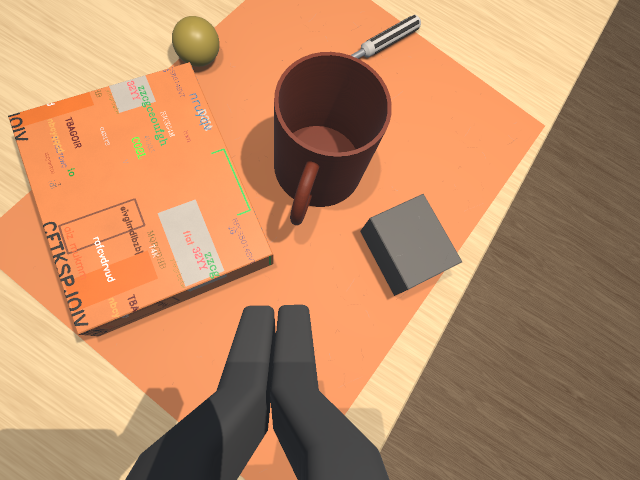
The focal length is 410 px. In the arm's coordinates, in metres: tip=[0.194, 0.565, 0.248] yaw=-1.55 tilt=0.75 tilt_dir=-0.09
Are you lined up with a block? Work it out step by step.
Block: pixel (409, 244)
Where the gripper would land, going straight down: (274, 343)
Offset right in the picture ≈ 0.109 m
Offset up in the picture ≈ 0.075 m
Picture right, in the arm's axes = (cos(yaw), sin(yaw)) = (cos(-1.55), sin(-1.55)) = (0.021, -1.000)
Picture up, in the arm's axes = (-sin(yaw), cos(yaw)) = (1.000, 0.021)
Move = offset right × picture right + offset up × picture up = 0.109 × (0.021, -1.000) + 0.075 × (1.000, 0.021) = (0.077, -0.107) m
Goal = tip + move = (0.194, 0.565) + (0.077, -0.107) = (0.271, 0.458) m
Length of the move = √(0.077² + (-0.107)²) = 0.132 m
Lined up (within 0.02 m)? 0.132 ≥ 0.02, so no
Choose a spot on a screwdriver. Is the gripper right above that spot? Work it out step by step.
Screwdriver: pixel (389, 37)
Where the gripper would land, going straight down: (274, 343)
Offset right in the picture ≈ 0.115 m
Offset up in the picture ≈ 0.299 m
Picture right, in the arm's axes = (cos(yaw), sin(yaw)) = (cos(-1.55), sin(-1.55)) = (0.021, -1.000)
Picture up, in the arm's axes = (-sin(yaw), cos(yaw)) = (1.000, 0.021)
Move = offset right × picture right + offset up × picture up = 0.115 × (0.021, -1.000) + 0.299 × (1.000, 0.021) = (0.301, -0.109) m
Goal = tip + move = (0.194, 0.565) + (0.301, -0.109) = (0.495, 0.456) m
Length of the move = √(0.301² + (-0.109)²) = 0.320 m
Lined up (within 0.02 m)? 0.320 ≥ 0.02, so no
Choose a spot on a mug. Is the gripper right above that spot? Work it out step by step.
Mug: pixel (327, 121)
Where the gripper would land, going straight down: (274, 343)
Offset right in the picture ≈ 0.049 m
Offset up in the picture ≈ 0.200 m
Picture right, in the arm's axes = (cos(yaw), sin(yaw)) = (cos(-1.55), sin(-1.55)) = (0.021, -1.000)
Picture up, in the arm's axes = (-sin(yaw), cos(yaw)) = (1.000, 0.021)
Move = offset right × picture right + offset up × picture up = 0.049 × (0.021, -1.000) + 0.200 × (1.000, 0.021) = (0.201, -0.045) m
Goal = tip + move = (0.194, 0.565) + (0.201, -0.045) = (0.395, 0.520) m
Length of the move = √(0.201² + (-0.045)²) = 0.206 m
Lined up (within 0.02 m)? 0.206 ≥ 0.02, so no
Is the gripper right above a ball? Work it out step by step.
Ball: pixel (195, 41)
Where the gripper would land, going straight down: (274, 343)
Offset right in the picture ≈ -0.071 m
Offset up in the picture ≈ 0.262 m
Picture right, in the arm's axes = (cos(yaw), sin(yaw)) = (cos(-1.55), sin(-1.55)) = (0.021, -1.000)
Picture up, in the arm's axes = (-sin(yaw), cos(yaw)) = (1.000, 0.021)
Move = offset right × picture right + offset up × picture up = -0.071 × (0.021, -1.000) + 0.262 × (1.000, 0.021) = (0.261, 0.077) m
Goal = tip + move = (0.194, 0.565) + (0.261, 0.077) = (0.455, 0.642) m
Length of the move = √(0.261² + 0.077²) = 0.272 m
Lined up (within 0.02 m)? 0.272 ≥ 0.02, so no
